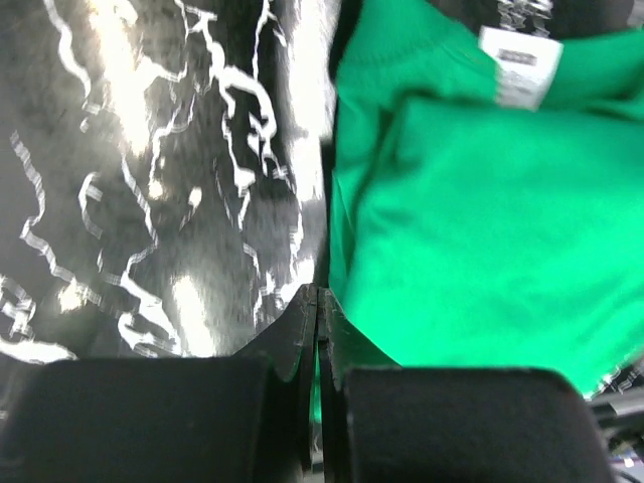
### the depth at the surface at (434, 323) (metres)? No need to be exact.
0.20 m

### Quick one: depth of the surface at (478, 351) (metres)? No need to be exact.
0.21 m

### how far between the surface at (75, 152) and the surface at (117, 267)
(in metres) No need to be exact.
0.05 m

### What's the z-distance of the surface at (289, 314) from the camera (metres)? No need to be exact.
0.11 m

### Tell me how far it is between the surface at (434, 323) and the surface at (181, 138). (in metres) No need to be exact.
0.14 m

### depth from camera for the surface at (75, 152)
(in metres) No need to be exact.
0.14 m

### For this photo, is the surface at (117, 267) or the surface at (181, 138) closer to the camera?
The surface at (181, 138)

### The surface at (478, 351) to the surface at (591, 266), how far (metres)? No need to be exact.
0.07 m

